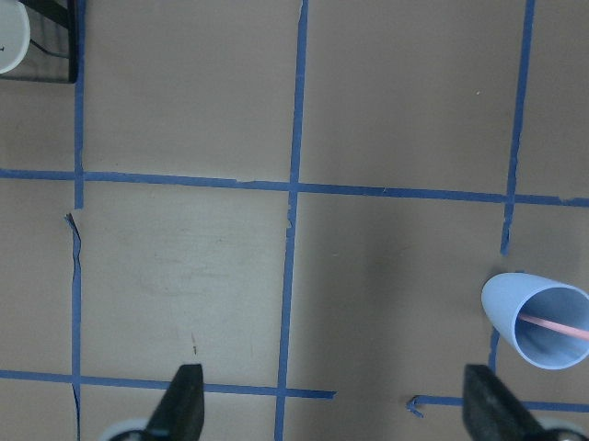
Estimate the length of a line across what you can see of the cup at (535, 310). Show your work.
True size ≈ 8.2 cm
Edge pixels: (535, 276), (535, 365)
Size in pixels = 365 - 276 = 89 px
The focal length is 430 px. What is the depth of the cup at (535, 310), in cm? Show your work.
Depth = focal length · true size / size in pixels = 430 · 8.2 / 89 = 39.6 cm
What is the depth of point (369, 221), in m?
0.48
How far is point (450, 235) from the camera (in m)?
0.48
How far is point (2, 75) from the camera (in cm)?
46.1
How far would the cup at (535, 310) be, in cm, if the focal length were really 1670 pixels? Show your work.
Depth = focal length · true size / size in pixels = 1670 · 8.2 / 89 = 153.9 cm
